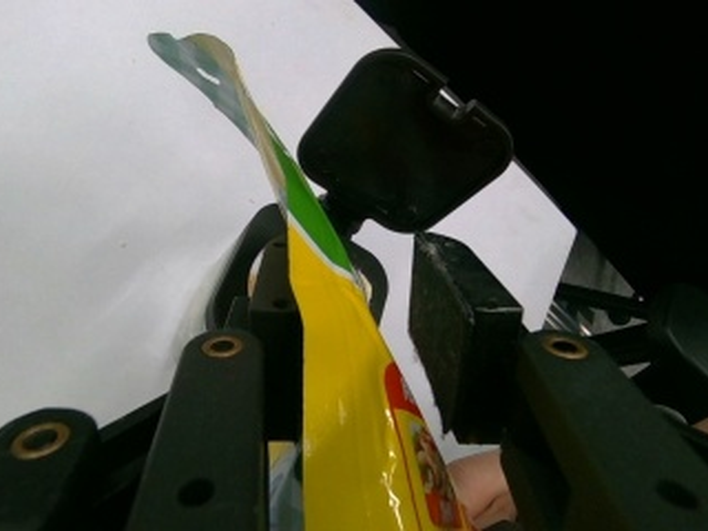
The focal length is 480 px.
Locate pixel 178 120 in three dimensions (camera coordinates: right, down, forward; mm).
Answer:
(-112, -92, 297)

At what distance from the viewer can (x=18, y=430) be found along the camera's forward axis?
57mm

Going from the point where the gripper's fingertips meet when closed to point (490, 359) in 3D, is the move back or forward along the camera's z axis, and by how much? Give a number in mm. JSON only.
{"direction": "back", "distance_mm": 28}

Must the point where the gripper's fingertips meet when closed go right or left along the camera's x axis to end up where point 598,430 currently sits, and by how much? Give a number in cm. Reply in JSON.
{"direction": "right", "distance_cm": 3.0}

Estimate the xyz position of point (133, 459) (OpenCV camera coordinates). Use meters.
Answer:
(-0.032, 0.028, 0.068)

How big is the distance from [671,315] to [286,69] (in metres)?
0.345

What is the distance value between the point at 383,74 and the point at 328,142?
39 millimetres

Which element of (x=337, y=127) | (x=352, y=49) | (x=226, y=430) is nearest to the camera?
(x=226, y=430)

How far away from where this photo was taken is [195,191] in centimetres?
28.7

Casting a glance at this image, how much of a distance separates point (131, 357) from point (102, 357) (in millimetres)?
14

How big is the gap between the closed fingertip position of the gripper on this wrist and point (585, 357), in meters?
0.051

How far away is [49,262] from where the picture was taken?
0.758ft

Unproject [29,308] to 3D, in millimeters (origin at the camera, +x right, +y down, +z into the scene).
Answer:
(-157, 21, 219)

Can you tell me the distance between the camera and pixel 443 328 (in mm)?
94

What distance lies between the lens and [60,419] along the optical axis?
0.060 metres

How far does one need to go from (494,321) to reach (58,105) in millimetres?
280

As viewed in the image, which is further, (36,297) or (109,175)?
(109,175)

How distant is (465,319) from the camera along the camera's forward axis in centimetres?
8.3

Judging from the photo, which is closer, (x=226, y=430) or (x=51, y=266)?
(x=226, y=430)

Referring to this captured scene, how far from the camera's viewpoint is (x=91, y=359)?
0.744ft

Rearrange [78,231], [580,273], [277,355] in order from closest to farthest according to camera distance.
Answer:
[277,355] → [78,231] → [580,273]

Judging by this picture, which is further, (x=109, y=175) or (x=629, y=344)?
(x=629, y=344)

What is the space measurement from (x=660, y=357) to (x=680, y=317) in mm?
37

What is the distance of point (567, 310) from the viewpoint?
1.475 meters

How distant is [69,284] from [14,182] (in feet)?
0.201

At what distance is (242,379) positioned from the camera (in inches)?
2.65

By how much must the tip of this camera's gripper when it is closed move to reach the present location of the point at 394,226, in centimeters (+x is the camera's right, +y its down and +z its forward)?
(1.9, -2.1, 12.3)
